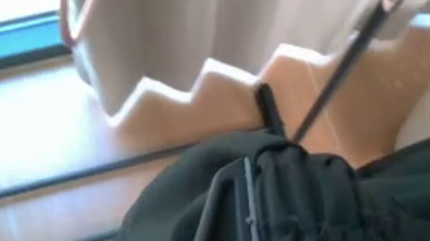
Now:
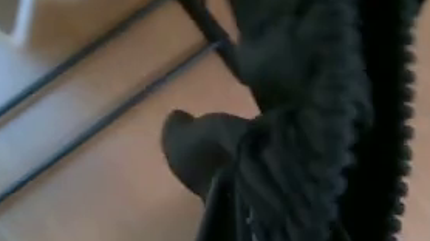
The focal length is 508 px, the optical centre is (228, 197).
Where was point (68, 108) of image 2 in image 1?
[135, 196]
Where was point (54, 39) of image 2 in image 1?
[146, 132]
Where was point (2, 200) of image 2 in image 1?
out of view
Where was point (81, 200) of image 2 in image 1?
out of view
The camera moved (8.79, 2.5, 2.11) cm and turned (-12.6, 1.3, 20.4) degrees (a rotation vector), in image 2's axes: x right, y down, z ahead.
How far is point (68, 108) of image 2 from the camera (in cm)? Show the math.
Same point in image 1: (135, 196)
Lens distortion: small
With the camera's turn undone = (135, 196) rotated by (12.6, -1.3, -20.4) degrees = (107, 120)
Shift in x = 107 − 68 = 39 px
Pixels from centre = 107 − 228 = -121 px
Depth = (focal length × move right − pixels from centre × move ahead) ÷ shift = (508 × 8.79 − (-121) × 2.11) ÷ 39 = (4465.32 − (-255.31)) ÷ 39 = 4720.63 ÷ 39 = 121.0 cm
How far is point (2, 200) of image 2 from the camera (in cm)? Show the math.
Same point in image 1: out of view, so can't triangulate
Estimated depth ≈ 115.8 cm
